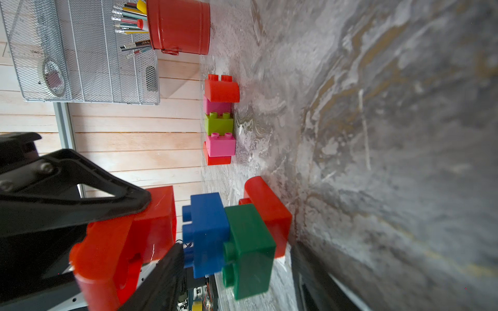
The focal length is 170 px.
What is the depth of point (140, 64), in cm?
50.1
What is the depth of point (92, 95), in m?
0.495
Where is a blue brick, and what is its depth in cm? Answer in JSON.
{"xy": [208, 231], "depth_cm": 8.2}
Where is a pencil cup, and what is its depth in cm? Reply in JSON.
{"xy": [179, 26], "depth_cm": 34.1}
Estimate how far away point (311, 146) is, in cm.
8.6
